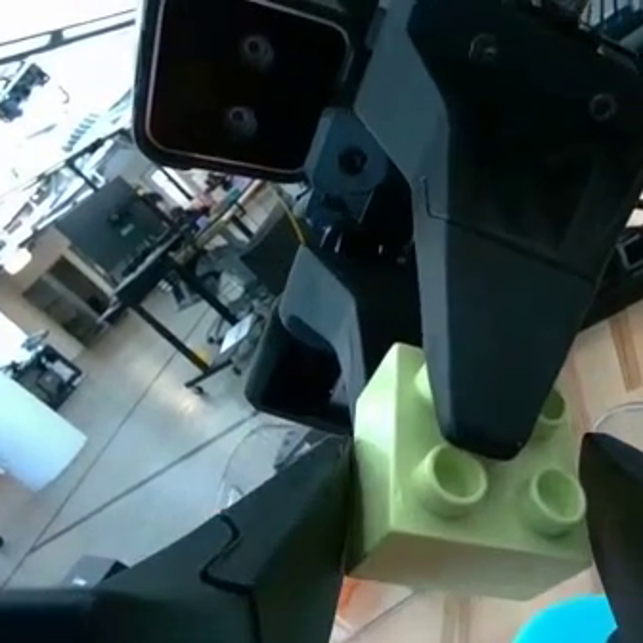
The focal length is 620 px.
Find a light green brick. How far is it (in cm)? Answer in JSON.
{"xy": [471, 527], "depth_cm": 8.3}
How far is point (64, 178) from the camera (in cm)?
513.3
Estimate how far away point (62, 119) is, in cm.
496.3
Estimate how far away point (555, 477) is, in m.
0.090
